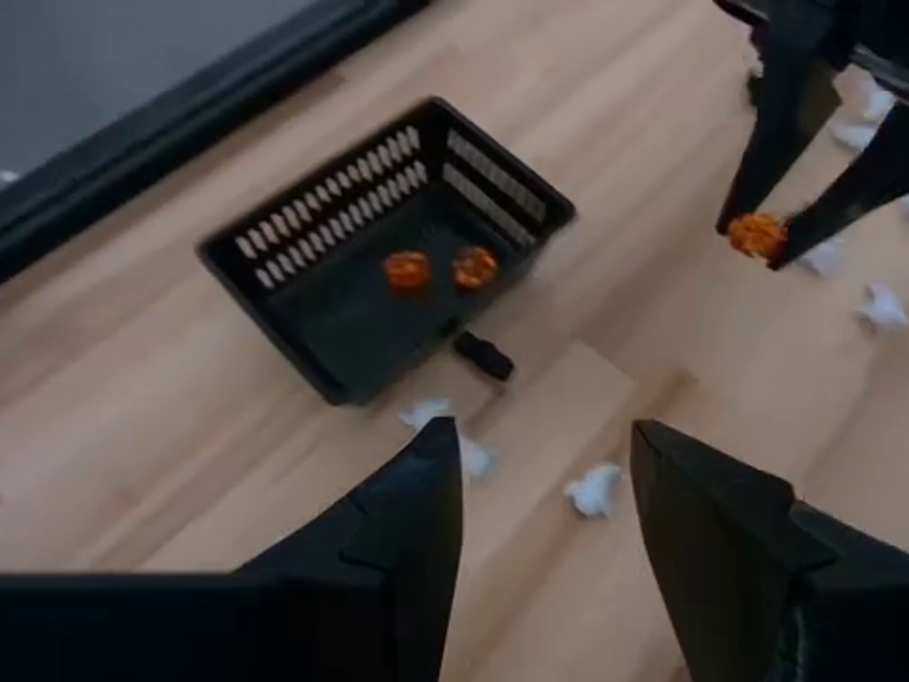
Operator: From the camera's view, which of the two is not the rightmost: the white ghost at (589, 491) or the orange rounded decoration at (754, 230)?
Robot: The white ghost.
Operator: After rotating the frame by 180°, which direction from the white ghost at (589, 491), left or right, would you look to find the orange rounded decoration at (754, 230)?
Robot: Left.
